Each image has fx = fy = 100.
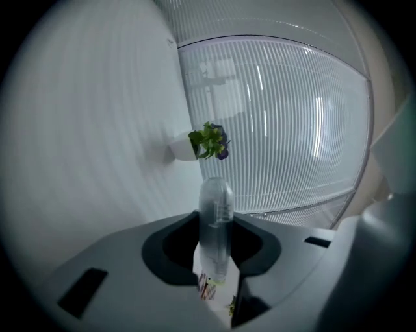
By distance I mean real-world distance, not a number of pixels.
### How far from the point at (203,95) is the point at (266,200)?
The point at (203,95) lies at a distance from the point at (266,200) of about 67.4 cm.

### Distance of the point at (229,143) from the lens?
The distance from the camera to the point at (229,143) is 43.6 cm.

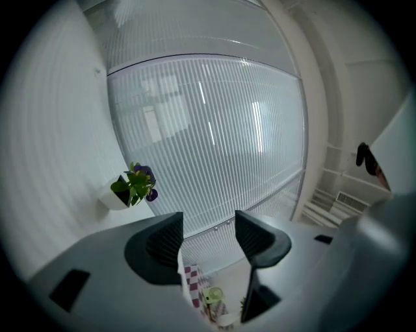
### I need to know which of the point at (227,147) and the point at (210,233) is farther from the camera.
From the camera's viewpoint, the farther of the point at (227,147) and the point at (210,233) is the point at (210,233).

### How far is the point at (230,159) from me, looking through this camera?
In this image, the depth of the point at (230,159) is roughly 50.4 cm.

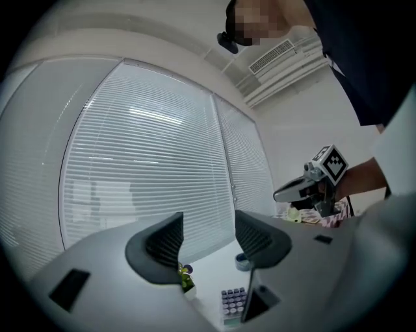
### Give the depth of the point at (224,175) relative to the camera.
The point at (224,175) has a depth from the camera of 73.4 cm.

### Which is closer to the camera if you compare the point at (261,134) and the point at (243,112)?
When the point at (261,134) and the point at (243,112) are compared by distance to the camera, the closer is the point at (243,112).

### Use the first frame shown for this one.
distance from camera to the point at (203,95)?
The point at (203,95) appears at a camera distance of 35.4 cm.

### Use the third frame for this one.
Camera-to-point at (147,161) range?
The distance between the camera and the point at (147,161) comes out to 41.9 cm.

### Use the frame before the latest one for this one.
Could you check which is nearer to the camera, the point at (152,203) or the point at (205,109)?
Between the point at (205,109) and the point at (152,203), the nearer to the camera turns out to be the point at (205,109).

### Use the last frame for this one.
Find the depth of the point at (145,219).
From the lens, the point at (145,219) is about 34.5 cm away.

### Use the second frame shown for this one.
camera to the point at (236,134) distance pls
The point at (236,134) lies at roughly 46.6 cm from the camera.

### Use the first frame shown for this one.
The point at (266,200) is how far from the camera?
The depth of the point at (266,200) is 55.8 cm.

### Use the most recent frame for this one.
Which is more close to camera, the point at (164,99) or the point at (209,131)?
Between the point at (209,131) and the point at (164,99), the nearer to the camera turns out to be the point at (164,99).

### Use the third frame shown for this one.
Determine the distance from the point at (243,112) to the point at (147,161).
The point at (243,112) and the point at (147,161) sit about 138.6 cm from each other.

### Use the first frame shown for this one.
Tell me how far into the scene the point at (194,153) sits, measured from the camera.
The range from the camera to the point at (194,153) is 23.8 cm.

